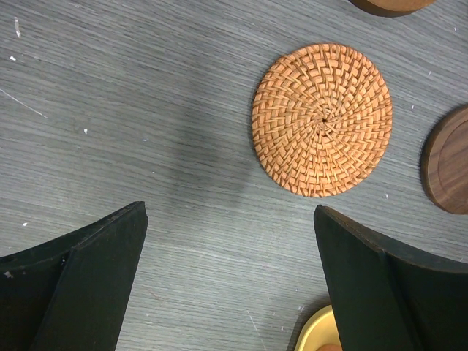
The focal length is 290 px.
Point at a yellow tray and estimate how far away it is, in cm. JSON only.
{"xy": [319, 332], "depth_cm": 22.7}
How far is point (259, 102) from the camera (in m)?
0.191
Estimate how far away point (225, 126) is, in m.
0.195
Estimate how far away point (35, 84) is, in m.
0.170
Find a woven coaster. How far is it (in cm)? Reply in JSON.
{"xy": [322, 111], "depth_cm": 19.9}
